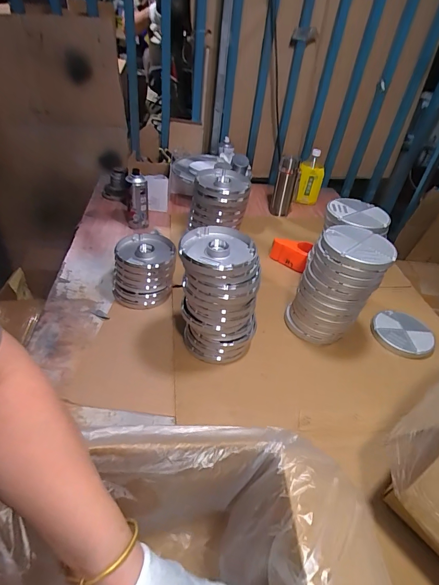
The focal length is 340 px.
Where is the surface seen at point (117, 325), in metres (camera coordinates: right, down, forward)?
(-0.222, 0.072, 0.739)

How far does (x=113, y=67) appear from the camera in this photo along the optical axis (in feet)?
3.289

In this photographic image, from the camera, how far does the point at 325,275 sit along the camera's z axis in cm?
65.3

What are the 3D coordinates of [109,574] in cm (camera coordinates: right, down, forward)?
(-8.6, 21.9, 26.5)

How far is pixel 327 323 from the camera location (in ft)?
2.290

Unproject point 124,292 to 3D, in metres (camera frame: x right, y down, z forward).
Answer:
(-0.214, 0.001, 0.770)

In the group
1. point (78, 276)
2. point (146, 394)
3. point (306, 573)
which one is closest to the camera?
point (306, 573)

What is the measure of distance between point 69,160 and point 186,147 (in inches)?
17.11

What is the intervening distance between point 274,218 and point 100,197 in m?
0.579

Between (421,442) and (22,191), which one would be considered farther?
(22,191)

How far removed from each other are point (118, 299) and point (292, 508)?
59.1 cm

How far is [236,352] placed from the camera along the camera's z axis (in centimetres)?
67.6

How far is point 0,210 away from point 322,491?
1.493 metres

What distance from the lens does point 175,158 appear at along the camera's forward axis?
3.842 ft

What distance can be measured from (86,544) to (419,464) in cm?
36.7

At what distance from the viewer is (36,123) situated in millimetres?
1180

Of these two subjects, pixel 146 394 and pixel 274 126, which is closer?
pixel 146 394

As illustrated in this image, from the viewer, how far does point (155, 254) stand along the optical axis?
766 mm

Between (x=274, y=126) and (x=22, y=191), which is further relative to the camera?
(x=22, y=191)

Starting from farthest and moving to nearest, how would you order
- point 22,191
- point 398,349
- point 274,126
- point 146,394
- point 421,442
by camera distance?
1. point 22,191
2. point 274,126
3. point 398,349
4. point 146,394
5. point 421,442

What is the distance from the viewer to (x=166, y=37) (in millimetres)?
969

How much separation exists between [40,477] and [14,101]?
1.286m

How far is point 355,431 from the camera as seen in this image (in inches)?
23.56
